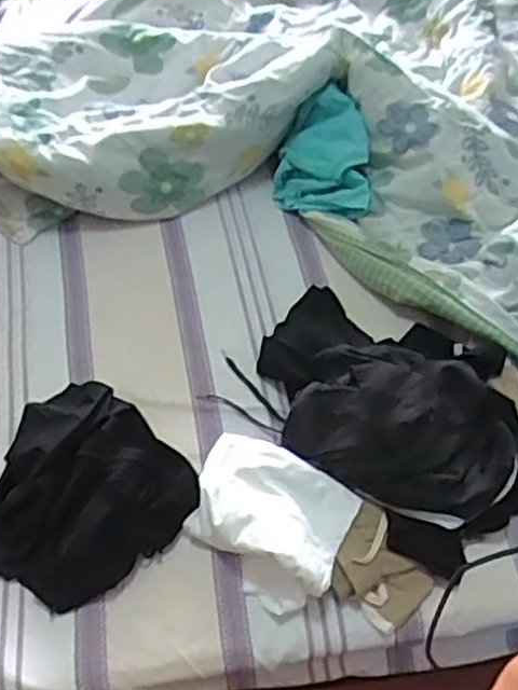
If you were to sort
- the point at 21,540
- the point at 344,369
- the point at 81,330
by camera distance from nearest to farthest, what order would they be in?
the point at 21,540, the point at 344,369, the point at 81,330

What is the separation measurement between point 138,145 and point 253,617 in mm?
863

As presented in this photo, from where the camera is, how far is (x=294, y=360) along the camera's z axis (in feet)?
4.008

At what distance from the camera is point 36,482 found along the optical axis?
3.657ft

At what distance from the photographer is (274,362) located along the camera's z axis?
124.2 cm

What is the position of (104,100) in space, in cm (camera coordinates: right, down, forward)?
(-32.2, -50.7, 153.4)

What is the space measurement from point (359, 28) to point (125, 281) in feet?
3.087

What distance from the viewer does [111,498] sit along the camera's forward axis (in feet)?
3.589

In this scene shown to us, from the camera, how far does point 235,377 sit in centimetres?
127.3

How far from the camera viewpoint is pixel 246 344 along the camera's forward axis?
4.316 ft

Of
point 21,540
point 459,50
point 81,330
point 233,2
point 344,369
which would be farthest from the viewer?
point 233,2

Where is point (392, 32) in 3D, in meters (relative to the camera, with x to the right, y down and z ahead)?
(0.322, -0.755, 1.784)

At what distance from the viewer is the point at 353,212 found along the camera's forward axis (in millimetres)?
1419

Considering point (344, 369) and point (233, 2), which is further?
point (233, 2)

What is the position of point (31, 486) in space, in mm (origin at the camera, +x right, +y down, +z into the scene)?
(-346, 216, 1112)

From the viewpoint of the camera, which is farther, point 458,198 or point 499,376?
point 458,198

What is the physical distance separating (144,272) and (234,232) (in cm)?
19.6

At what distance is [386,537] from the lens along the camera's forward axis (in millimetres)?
1054

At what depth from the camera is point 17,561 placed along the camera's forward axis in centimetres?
106.4

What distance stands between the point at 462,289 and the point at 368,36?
0.793 m

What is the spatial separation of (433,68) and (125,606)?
4.172 feet

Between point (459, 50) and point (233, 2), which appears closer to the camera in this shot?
point (459, 50)

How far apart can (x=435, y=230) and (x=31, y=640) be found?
3.268 ft
